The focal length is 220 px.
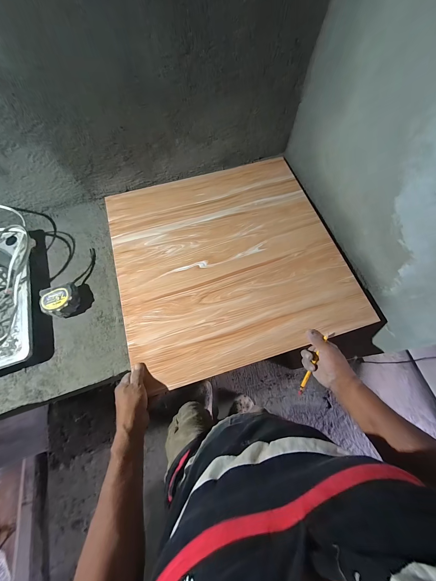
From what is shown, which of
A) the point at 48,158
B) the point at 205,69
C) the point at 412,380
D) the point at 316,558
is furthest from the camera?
the point at 412,380

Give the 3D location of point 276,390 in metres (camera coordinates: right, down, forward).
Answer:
(0.360, 0.620, 1.395)

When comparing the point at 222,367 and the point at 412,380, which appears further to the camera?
the point at 412,380

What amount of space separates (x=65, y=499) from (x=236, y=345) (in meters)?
1.504

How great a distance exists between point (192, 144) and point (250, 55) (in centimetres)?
24.0

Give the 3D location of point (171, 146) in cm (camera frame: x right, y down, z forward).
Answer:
(-13.7, -42.2, 65.8)

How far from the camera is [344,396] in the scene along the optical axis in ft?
1.530

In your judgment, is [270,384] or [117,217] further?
[270,384]

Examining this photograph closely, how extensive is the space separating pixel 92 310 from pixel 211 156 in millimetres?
601

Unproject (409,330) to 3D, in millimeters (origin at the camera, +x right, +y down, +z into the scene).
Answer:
(454, 95, 533)

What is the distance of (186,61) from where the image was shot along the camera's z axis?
495mm

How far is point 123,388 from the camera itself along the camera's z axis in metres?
0.468

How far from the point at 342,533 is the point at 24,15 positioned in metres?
0.820

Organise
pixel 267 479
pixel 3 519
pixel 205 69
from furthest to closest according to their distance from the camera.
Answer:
1. pixel 3 519
2. pixel 205 69
3. pixel 267 479

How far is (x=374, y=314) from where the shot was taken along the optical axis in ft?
1.860

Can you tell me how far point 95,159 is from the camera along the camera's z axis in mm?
621

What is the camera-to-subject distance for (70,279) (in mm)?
635

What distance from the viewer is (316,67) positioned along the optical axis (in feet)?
1.834

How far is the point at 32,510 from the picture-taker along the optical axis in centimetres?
119.6

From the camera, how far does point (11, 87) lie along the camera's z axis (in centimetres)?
44.6

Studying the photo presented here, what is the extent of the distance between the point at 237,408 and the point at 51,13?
60.16 inches

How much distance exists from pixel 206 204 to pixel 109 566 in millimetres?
772

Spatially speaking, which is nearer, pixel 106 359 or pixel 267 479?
pixel 267 479
